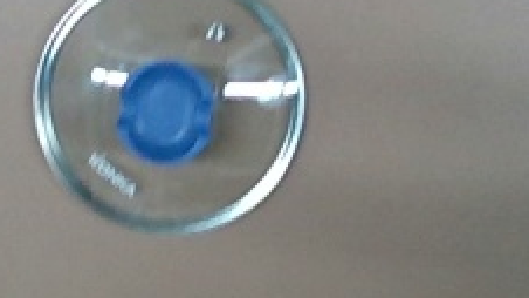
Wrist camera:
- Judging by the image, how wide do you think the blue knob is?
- Somewhere near 0.055 metres.
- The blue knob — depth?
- Maybe 0.532 metres.
